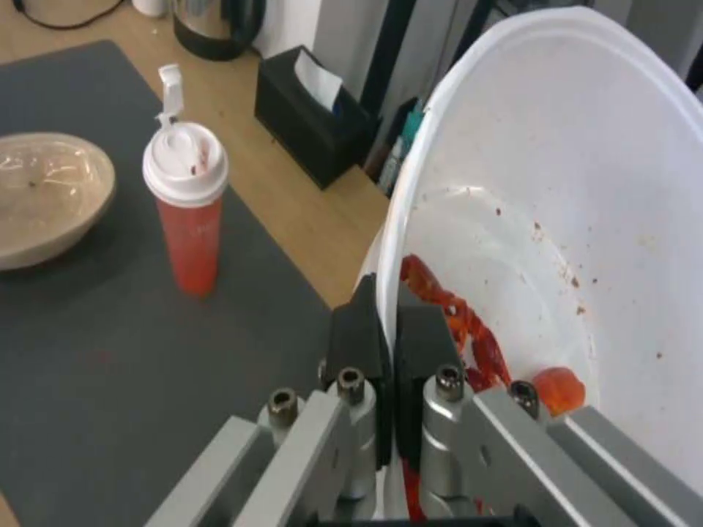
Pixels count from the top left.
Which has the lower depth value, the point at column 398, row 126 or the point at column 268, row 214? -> point at column 268, row 214
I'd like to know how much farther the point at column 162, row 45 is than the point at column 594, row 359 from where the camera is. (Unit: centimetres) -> 53.8
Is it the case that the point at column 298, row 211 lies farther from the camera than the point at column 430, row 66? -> Nope.
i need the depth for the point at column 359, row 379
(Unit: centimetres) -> 8.8
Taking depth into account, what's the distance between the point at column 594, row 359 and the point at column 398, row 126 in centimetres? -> 106.0
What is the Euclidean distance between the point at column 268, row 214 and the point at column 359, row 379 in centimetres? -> 58.3
